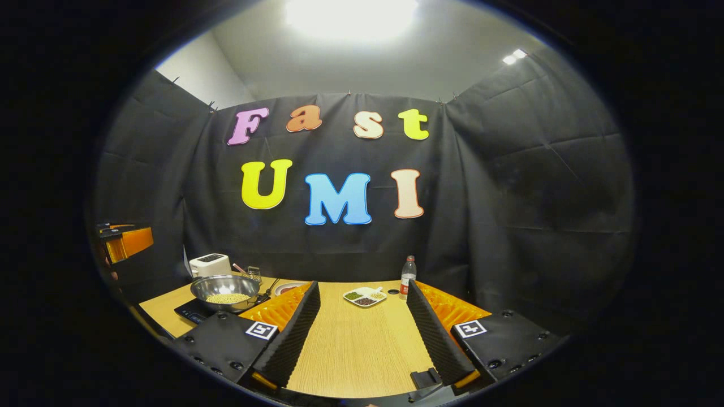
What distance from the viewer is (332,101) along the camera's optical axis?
3.459 ft

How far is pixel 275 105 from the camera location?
38.87 inches

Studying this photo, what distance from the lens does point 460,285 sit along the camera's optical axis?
0.86 metres

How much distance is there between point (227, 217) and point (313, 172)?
0.61m

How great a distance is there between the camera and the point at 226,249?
84.7 cm

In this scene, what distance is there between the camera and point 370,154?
1.00 meters

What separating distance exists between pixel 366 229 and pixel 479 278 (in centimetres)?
67.2

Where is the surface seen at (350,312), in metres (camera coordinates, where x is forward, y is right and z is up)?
(0.585, -0.050, -0.449)

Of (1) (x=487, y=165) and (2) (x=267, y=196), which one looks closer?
(1) (x=487, y=165)

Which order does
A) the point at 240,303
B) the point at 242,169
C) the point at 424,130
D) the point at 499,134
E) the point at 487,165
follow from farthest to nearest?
1. the point at 424,130
2. the point at 242,169
3. the point at 487,165
4. the point at 499,134
5. the point at 240,303

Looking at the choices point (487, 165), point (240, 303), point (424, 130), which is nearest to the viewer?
point (240, 303)

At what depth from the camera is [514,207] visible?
1.996 feet

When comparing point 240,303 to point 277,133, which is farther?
point 277,133

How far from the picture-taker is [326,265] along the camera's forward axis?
93.0cm

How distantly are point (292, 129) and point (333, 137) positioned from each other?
27.9 centimetres

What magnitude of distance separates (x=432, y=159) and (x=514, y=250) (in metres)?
0.76

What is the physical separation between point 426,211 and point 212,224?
1.31 metres

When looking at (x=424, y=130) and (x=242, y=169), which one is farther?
(x=424, y=130)

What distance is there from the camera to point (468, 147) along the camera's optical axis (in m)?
0.90

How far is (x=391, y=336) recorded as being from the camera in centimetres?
42.0

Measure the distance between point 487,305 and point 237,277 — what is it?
3.630 feet

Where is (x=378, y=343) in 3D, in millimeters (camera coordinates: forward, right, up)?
(387, 42, -446)

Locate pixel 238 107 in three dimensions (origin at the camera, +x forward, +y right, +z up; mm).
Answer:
(943, -965, 885)
